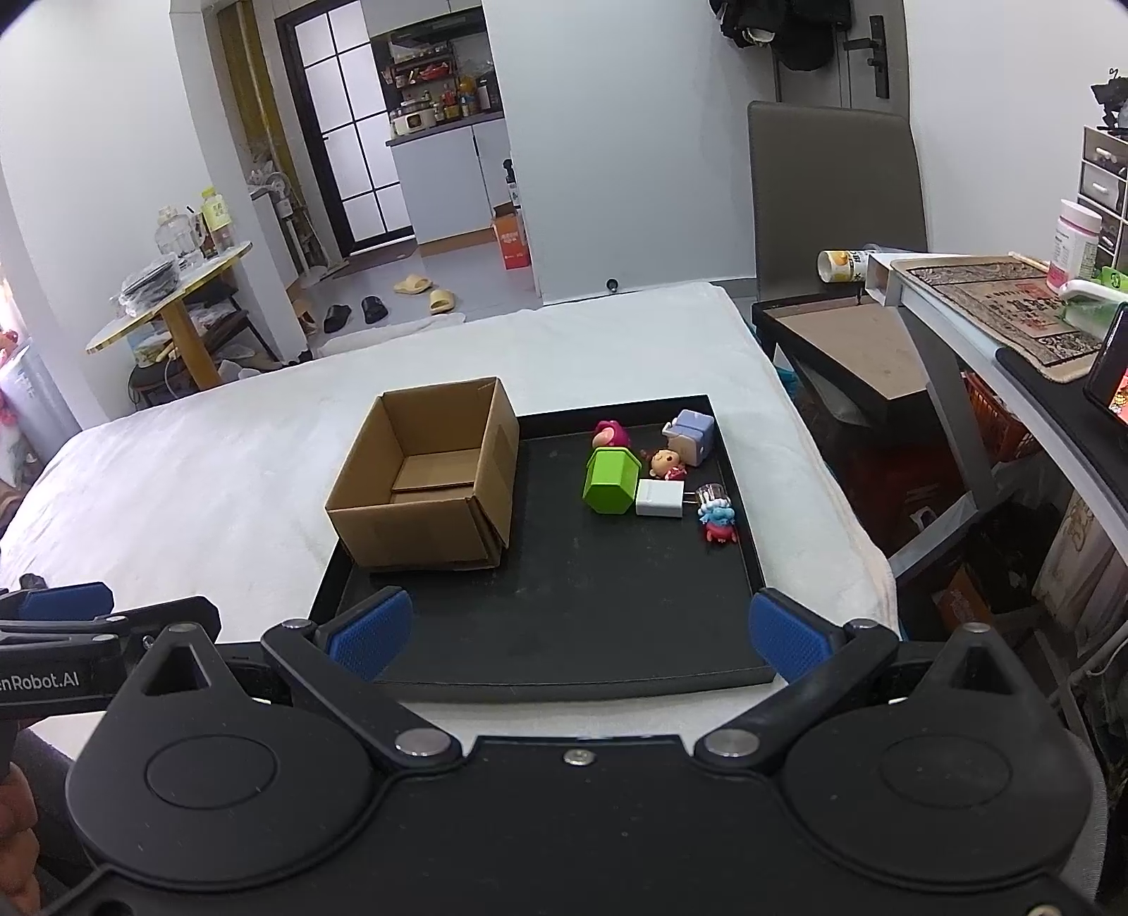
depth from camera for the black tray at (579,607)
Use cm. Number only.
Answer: 43.5
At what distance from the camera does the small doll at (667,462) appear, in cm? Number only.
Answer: 51.7
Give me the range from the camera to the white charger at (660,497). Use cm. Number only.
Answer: 49.1
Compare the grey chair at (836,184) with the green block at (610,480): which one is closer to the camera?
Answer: green block
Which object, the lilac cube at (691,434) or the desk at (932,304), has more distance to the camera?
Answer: lilac cube
